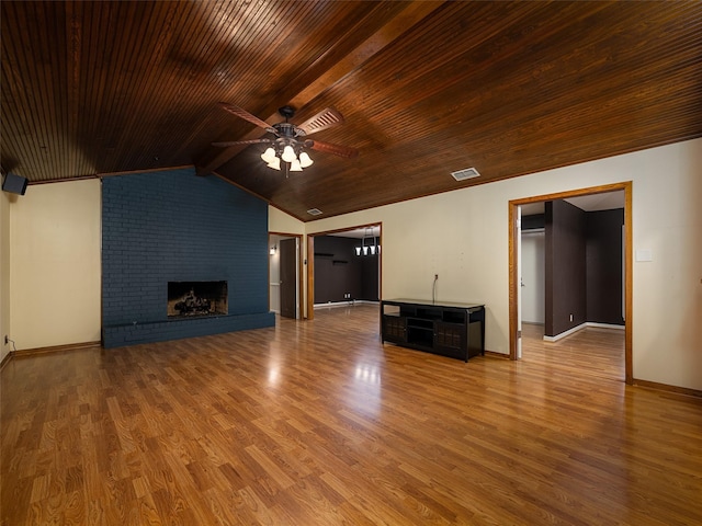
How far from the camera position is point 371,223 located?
22.4 ft

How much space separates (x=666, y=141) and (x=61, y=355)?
8.37m

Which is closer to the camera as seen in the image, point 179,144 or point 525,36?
point 525,36

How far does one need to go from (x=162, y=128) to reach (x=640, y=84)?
5142 millimetres

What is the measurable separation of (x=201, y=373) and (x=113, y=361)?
1.63 m

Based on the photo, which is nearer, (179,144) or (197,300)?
(179,144)

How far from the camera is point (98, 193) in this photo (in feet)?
18.8

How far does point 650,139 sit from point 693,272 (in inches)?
56.5

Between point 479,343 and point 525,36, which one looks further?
point 479,343

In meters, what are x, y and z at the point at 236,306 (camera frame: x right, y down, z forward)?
(-2.55, 0.97, 7.23)

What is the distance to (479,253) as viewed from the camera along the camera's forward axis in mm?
4996

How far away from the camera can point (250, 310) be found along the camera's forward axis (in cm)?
748

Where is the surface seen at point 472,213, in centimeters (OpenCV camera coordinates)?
(190, -78, 509)

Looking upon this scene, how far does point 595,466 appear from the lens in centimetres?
212

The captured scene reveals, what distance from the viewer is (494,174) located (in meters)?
4.69

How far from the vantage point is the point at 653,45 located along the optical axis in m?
2.44

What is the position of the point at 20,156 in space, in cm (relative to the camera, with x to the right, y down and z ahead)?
(-409, -132, 402)

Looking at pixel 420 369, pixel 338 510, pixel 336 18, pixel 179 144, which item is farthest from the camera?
pixel 179 144

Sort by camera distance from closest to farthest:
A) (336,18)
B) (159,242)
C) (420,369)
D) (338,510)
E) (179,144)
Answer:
(338,510)
(336,18)
(420,369)
(179,144)
(159,242)

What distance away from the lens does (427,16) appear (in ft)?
8.07

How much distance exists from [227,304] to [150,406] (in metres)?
4.10

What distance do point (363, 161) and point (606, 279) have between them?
6115mm

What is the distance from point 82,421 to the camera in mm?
2797
